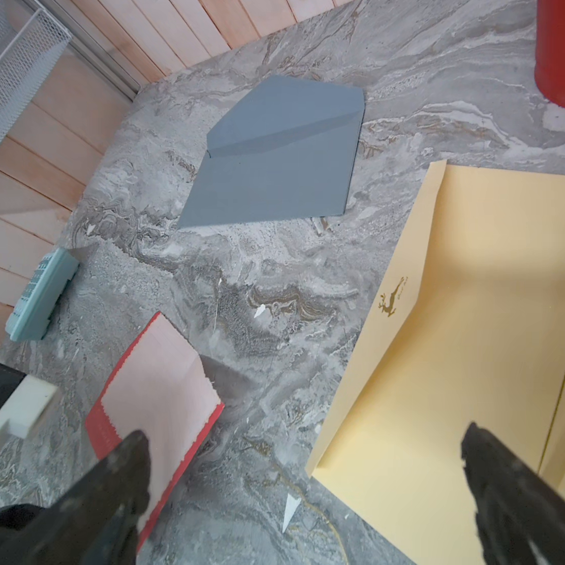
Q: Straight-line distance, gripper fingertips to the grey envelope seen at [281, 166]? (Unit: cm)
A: I'd put it at 30.2 centimeters.
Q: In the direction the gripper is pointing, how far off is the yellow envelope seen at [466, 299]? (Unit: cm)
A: It's 11.8 centimeters.
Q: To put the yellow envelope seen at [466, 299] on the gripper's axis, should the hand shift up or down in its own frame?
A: For pointing at the yellow envelope seen at [466, 299], the required vertical shift in the gripper's own frame is down.
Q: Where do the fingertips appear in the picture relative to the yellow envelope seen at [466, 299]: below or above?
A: In the picture, the fingertips are below the yellow envelope seen at [466, 299].
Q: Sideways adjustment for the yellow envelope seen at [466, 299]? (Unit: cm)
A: Roughly 9.5 centimeters to the right for the yellow envelope seen at [466, 299].
